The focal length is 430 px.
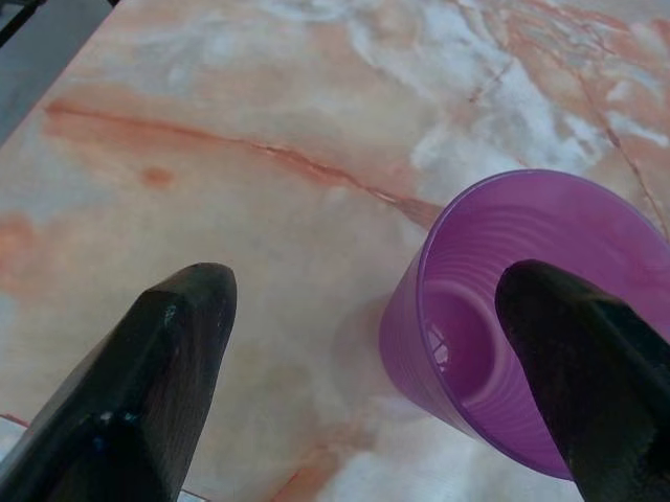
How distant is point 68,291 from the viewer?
0.525ft

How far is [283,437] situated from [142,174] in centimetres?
12.2

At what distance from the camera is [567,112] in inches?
9.12

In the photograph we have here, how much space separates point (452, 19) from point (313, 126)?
0.114 m

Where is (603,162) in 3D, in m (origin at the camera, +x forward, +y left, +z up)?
(0.223, -0.138, 0.047)

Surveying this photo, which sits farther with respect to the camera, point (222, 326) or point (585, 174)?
point (585, 174)

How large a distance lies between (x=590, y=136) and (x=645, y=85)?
6.0cm

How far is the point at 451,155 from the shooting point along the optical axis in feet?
0.686

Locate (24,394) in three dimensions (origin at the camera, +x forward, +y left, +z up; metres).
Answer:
(0.145, 0.109, -0.049)

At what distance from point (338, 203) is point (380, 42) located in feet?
0.329

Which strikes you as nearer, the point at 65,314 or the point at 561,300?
the point at 561,300

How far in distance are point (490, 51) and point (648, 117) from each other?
9.7 centimetres

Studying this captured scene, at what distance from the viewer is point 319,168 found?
7.69 inches

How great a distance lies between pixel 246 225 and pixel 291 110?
63mm

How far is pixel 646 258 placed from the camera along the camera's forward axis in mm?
110

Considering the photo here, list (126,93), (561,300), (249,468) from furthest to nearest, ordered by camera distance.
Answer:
1. (126,93)
2. (249,468)
3. (561,300)

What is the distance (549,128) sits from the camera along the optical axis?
0.740 feet

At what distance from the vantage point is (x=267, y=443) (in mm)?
153

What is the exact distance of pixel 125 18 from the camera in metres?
0.209

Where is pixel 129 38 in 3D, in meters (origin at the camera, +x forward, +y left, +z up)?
(0.205, 0.103, 0.104)

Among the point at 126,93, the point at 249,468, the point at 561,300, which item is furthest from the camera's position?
the point at 126,93

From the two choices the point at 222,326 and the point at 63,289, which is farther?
the point at 63,289

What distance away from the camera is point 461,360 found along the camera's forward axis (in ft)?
0.574
